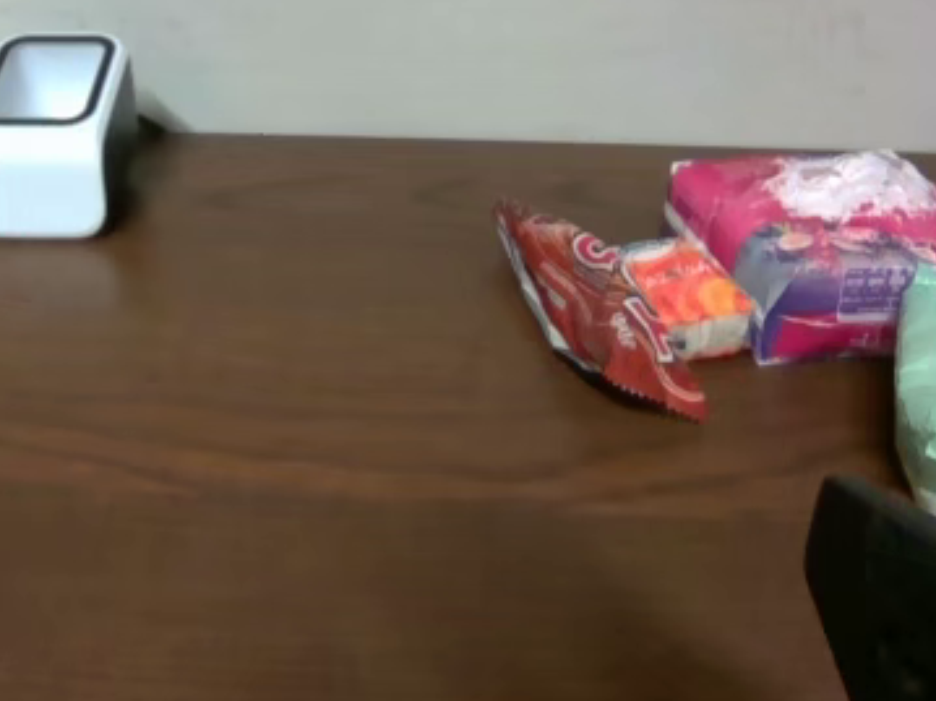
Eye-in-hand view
Which way is the white barcode scanner, left or right of the gripper jaws?
(A) left
(B) right
(A)
Along the gripper's forward direction, how far do the fingertips have left to the white barcode scanner?
(A) 0.37 meters
(B) 0.20 meters
(C) 0.68 meters
(A)
Where's the red-orange packet near x=606, y=332 relative to the claw, left or right?
(A) right
(B) left
(A)
Tell me the distance between the camera and the red-orange packet near x=606, y=332.
(A) 0.36 meters
(B) 0.64 meters
(C) 1.13 meters
(A)
